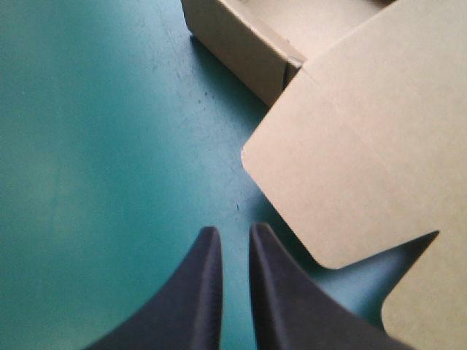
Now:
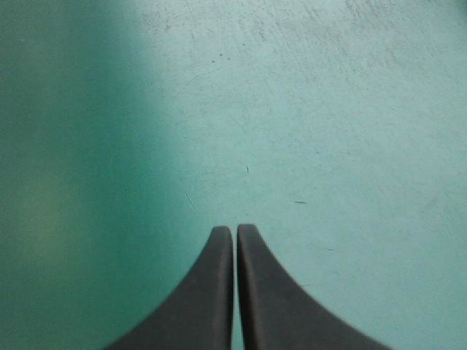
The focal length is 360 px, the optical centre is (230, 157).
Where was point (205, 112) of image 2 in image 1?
[197, 155]
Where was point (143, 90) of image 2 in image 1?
[141, 137]
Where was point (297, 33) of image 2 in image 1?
hidden
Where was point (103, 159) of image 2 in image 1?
[117, 208]
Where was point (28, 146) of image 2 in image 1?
[52, 203]
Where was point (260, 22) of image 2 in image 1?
hidden
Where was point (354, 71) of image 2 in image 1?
hidden
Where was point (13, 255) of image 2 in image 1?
[59, 301]
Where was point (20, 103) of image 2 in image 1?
[36, 160]
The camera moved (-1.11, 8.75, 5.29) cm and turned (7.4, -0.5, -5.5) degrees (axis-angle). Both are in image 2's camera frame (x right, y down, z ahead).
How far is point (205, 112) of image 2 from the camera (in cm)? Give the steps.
In image 1: (197, 155)
Lens distortion: small
Without the rotation = (197, 155) rotated by (-7.4, 0.5, 5.5) degrees = (198, 199)
Parallax in y = 199 − 112 = 87 px
Pixels from centre = 199 − 157 = 42 px
Depth = (focal length × move down − pixels from centre × move ahead) ÷ parallax = (360 × 8.75 − 42 × 5.29) ÷ 87 = (3150 − 222.18) ÷ 87 = 2927.82 ÷ 87 = 33.7 cm
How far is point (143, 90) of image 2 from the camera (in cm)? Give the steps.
In image 1: (141, 137)
Lens distortion: small
Without the rotation = (141, 137) rotated by (-7.4, 0.5, 5.5) degrees = (144, 175)
Parallax in y = 175 − 90 = 85 px
Pixels from centre = 175 − 157 = 18 px
Depth = (focal length × move down − pixels from centre × move ahead) ÷ parallax = (360 × 8.75 − 18 × 5.29) ÷ 85 = (3150 − 95.22) ÷ 85 = 3054.78 ÷ 85 = 35.9 cm
